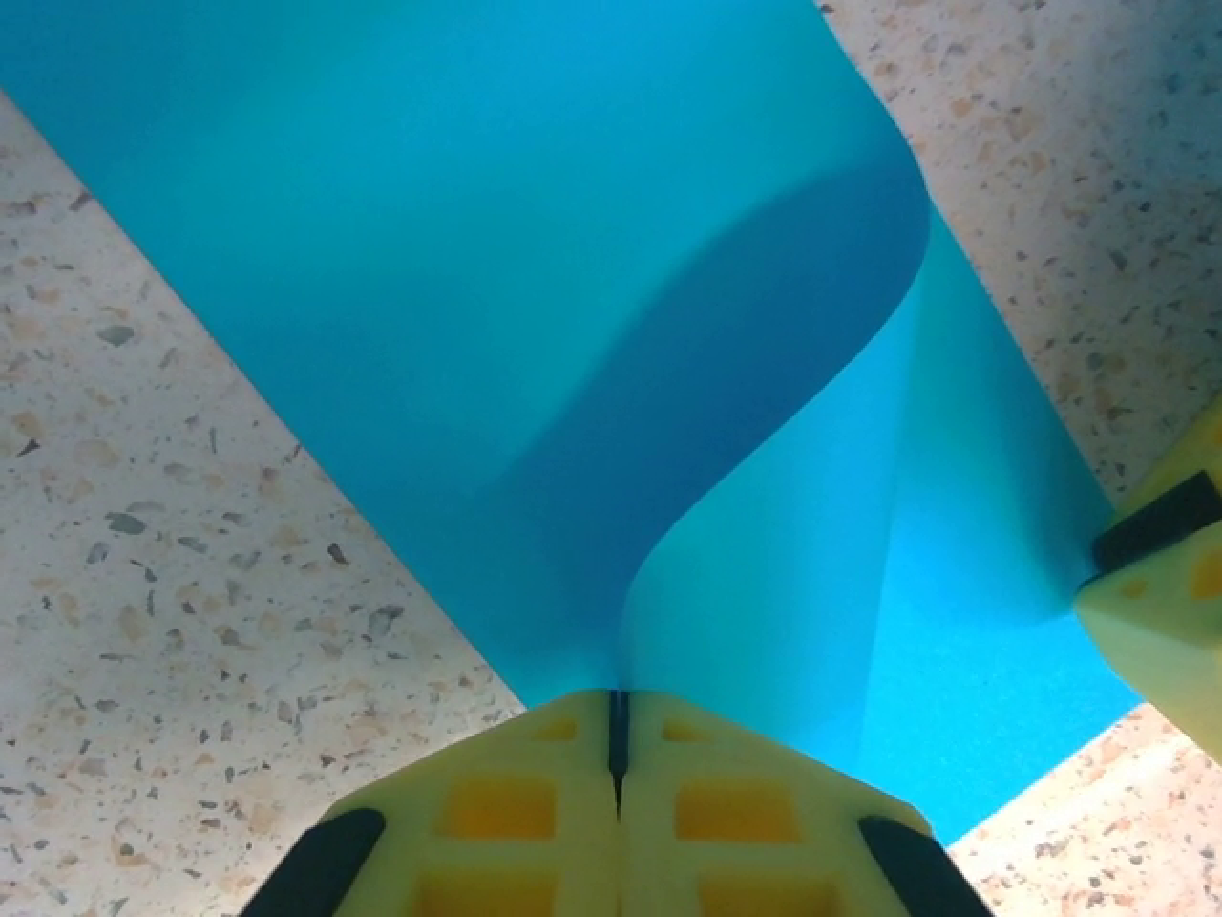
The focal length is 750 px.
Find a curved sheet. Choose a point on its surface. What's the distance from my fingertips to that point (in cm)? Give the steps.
Where the fingertips would meet: pixel (620, 730), depth ~ 9.3 cm
Curved sheet: pixel (569, 272), depth ~ 10.7 cm
Ahead = object depth - fingertip depth = 10.7 - 9.3 = 1.4 cm
Right of the fingertips ~ -0.7 cm
Down from the fingertips ~ -6.1 cm
Distance = sqrt(ahead**2 + right**2 + down**2) = sqrt(1.4**2 + (-0.7)**2 + (-6.1)**2) = 6.3 cm
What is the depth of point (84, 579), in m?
0.106
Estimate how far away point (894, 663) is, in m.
0.122
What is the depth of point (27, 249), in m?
0.098
